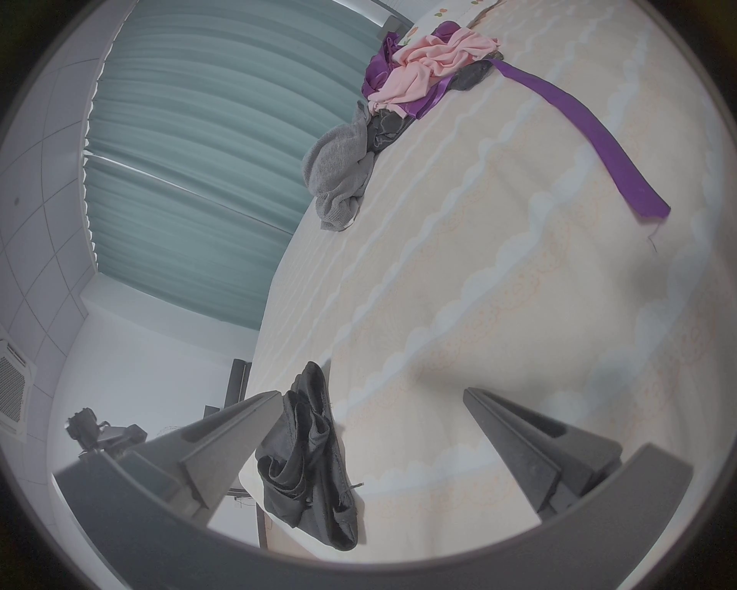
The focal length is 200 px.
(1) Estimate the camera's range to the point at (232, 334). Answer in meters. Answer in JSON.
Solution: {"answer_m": 2.285}
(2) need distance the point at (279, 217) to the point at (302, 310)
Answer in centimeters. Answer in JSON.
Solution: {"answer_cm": 145.3}
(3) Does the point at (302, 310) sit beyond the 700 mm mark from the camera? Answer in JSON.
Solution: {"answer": false}
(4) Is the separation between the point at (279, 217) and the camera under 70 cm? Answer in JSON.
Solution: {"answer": false}
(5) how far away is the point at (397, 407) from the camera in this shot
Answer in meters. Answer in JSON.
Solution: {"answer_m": 0.128}
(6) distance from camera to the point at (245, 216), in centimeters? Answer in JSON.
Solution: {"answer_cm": 145.8}
